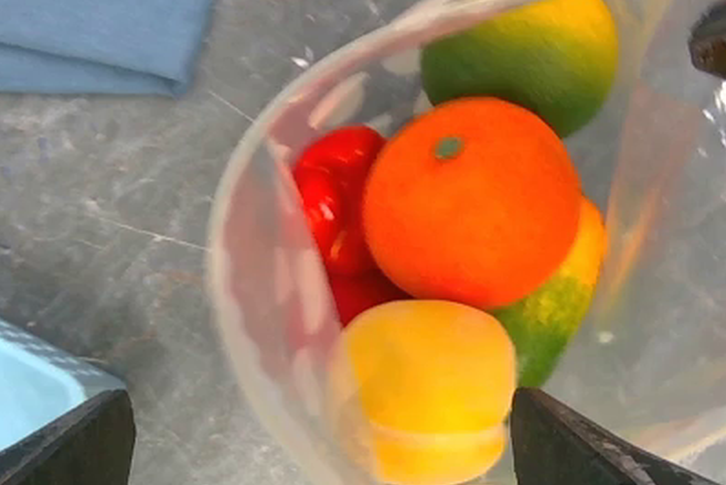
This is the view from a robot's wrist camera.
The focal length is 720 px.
**If the green-yellow fruit located at (544,55) were pushed sideways toward the image's middle, would it go left or right?**
left

**Turning the photo upside down by flipping it top to bottom, on which side would the green-yellow fruit located at (544,55) appear, left or right?**
right

**If you convert top-origin pixel y to y-up coordinates using y' = height - y, which has the smaller y', the green-yellow fruit located at (544,55) or the orange fruit located at (474,189)?**
the orange fruit

